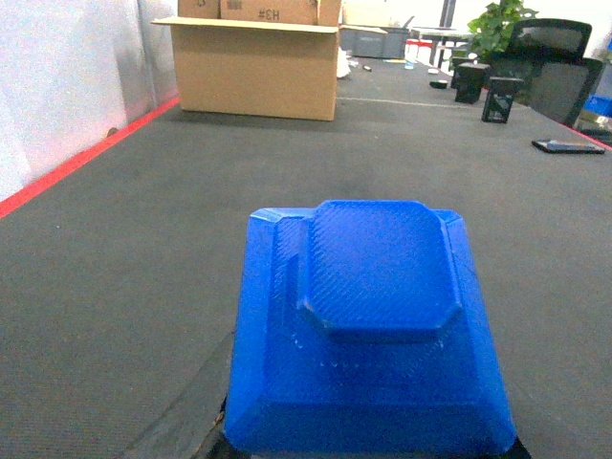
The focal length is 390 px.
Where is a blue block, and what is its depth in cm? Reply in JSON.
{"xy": [364, 353], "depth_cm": 6.3}
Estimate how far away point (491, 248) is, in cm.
56.7
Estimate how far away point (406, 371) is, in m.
0.062
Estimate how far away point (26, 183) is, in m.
0.682
